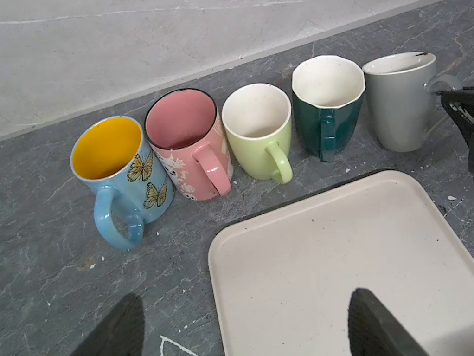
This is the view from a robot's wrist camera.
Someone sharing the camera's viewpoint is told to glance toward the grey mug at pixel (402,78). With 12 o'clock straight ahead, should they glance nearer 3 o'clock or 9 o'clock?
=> 3 o'clock
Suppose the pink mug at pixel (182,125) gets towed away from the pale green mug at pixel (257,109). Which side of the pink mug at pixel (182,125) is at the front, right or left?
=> left
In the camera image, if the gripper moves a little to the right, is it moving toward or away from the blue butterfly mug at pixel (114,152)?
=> away from
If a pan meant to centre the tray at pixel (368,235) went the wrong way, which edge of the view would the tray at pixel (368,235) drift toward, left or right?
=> right
